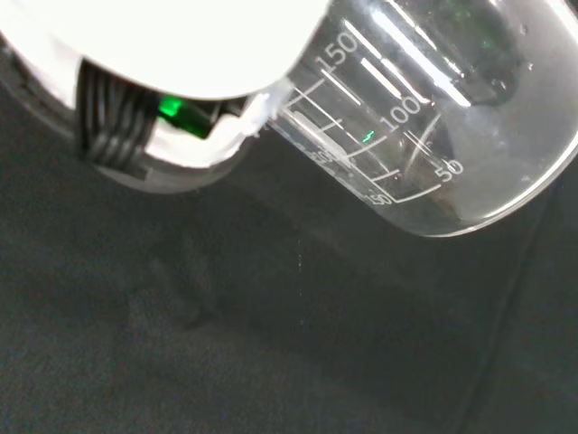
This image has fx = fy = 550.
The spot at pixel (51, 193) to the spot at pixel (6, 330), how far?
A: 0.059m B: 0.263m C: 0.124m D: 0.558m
A: 0.059m
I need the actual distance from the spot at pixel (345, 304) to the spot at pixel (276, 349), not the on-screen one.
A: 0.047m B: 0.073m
A: 0.047m
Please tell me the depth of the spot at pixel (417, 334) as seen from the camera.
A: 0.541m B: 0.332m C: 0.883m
B: 0.332m
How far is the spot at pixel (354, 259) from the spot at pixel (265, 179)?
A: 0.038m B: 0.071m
B: 0.071m
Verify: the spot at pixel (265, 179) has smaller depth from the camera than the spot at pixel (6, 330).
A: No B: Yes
A: No
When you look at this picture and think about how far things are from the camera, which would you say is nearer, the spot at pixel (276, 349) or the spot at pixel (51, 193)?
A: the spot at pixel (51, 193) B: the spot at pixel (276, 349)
A: the spot at pixel (51, 193)
